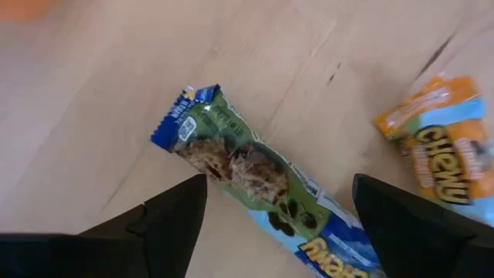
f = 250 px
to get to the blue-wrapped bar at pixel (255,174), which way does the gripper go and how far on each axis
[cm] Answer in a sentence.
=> The displacement from the fingertips to the blue-wrapped bar at pixel (255,174) in the end-effector frame is 0.8 centimeters to the left, 0.8 centimeters up and 0.6 centimeters back.
